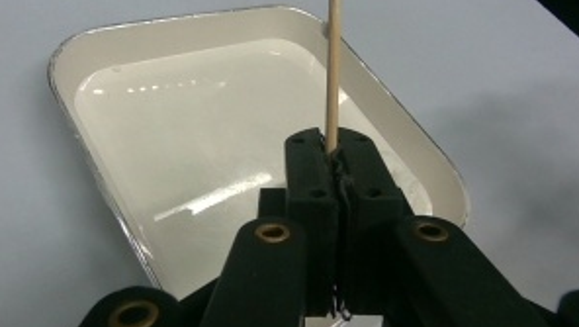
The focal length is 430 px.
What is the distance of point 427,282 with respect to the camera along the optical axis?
6.1 centimetres

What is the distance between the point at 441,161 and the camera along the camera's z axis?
0.210 meters

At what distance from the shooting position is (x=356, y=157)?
93 mm

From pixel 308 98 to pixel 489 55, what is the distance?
7.44 inches

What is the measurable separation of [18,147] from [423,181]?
0.587ft

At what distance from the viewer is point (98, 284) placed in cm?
14.0

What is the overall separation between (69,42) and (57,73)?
0.015m

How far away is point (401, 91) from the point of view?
0.263 m

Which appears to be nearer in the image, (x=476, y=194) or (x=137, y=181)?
(x=137, y=181)

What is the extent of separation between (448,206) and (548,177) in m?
0.109

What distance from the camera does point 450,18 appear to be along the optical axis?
345 millimetres

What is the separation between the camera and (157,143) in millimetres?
176

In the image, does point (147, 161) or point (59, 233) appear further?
point (147, 161)

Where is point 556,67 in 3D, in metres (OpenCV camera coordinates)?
(0.231, -0.083, 0.365)

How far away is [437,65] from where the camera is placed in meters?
0.295

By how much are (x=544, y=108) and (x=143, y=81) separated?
0.286m

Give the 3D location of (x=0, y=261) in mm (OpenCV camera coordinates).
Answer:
(-92, 31, 134)

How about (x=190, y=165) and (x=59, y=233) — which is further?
(x=190, y=165)

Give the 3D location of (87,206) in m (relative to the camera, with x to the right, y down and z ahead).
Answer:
(-0.073, 0.016, 0.153)

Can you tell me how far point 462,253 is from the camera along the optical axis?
0.068 m

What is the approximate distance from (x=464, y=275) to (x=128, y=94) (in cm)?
16.2

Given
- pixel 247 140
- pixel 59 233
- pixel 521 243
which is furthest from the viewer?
pixel 521 243

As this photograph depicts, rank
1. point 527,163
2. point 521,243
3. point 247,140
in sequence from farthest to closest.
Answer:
1. point 527,163
2. point 521,243
3. point 247,140
